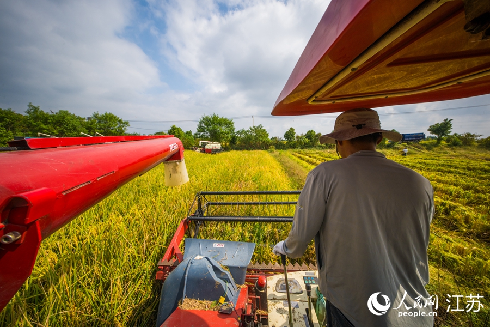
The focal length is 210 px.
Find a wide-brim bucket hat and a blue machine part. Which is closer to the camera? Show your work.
Wide-brim bucket hat: pixel (357, 126), depth ≈ 96.8 cm
Blue machine part: pixel (223, 254), depth ≈ 158.4 cm
Comparison: 96.8 < 158.4
Closer: wide-brim bucket hat
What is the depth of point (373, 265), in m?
0.825
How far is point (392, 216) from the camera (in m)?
0.835
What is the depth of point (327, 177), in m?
0.886
